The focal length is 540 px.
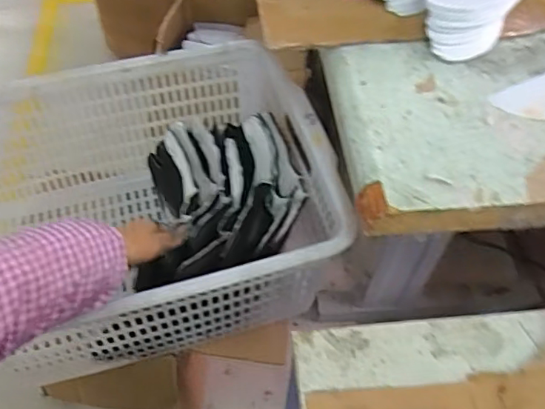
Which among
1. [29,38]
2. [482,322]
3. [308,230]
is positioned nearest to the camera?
[482,322]

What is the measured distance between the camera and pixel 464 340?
47.7 cm

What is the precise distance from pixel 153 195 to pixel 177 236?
0.359 m

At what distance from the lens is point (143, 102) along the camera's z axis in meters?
0.877

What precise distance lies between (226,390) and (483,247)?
0.663 meters

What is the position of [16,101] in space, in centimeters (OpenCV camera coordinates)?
(-39.3, -15.9, 80.9)

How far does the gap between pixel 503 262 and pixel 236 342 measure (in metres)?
0.731

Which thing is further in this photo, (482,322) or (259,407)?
(259,407)

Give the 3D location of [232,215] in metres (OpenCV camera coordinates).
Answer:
(-0.055, 0.014, 0.734)

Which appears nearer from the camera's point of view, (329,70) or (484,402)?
(484,402)

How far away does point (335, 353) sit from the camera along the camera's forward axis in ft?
1.536

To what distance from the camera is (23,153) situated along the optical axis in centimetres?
88.6

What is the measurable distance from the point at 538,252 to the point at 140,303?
95.3 centimetres

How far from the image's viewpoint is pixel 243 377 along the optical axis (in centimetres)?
113.4

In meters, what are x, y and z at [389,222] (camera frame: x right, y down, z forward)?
(0.105, 0.016, 0.494)

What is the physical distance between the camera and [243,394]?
111.0 cm

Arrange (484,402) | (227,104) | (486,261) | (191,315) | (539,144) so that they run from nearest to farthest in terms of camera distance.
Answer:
(484,402) → (539,144) → (191,315) → (227,104) → (486,261)

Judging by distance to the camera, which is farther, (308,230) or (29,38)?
(29,38)

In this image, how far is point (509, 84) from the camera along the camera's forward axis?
588mm

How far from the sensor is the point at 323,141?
74.7 cm

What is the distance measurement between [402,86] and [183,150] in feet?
1.104

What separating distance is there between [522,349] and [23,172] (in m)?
0.793

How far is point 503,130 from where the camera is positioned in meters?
0.547
